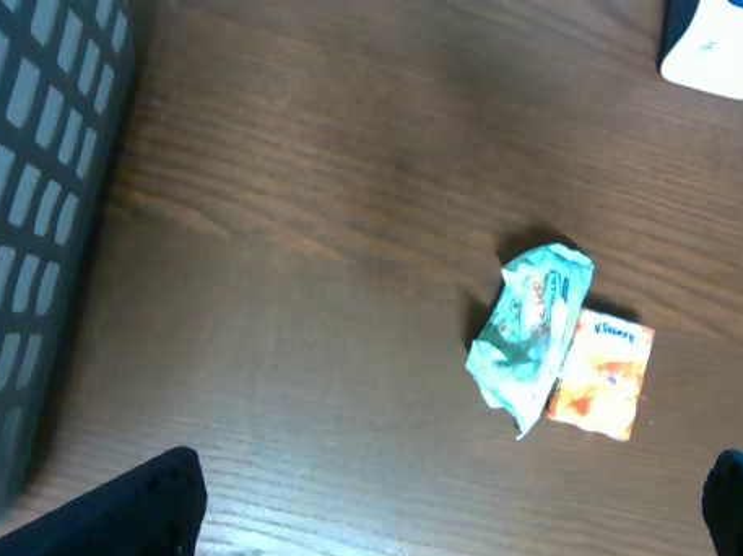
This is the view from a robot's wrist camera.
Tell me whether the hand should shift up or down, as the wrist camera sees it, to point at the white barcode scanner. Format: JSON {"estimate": "up"}
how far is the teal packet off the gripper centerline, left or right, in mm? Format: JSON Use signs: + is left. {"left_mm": -38}
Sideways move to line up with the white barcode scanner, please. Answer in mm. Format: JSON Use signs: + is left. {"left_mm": -195}
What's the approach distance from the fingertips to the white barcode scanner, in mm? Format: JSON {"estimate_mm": 326}
